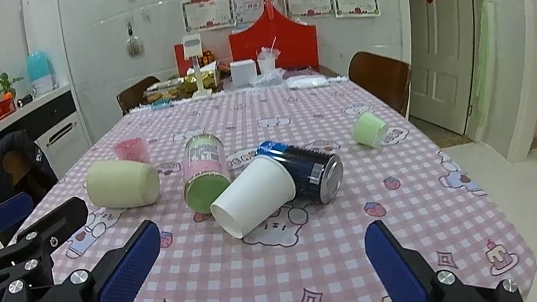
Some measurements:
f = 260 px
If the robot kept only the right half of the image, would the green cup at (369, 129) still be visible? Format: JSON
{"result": "yes"}
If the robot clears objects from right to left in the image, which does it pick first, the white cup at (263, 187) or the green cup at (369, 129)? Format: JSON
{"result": "the green cup"}
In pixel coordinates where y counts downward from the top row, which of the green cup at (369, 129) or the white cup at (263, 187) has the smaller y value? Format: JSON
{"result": "the green cup"}
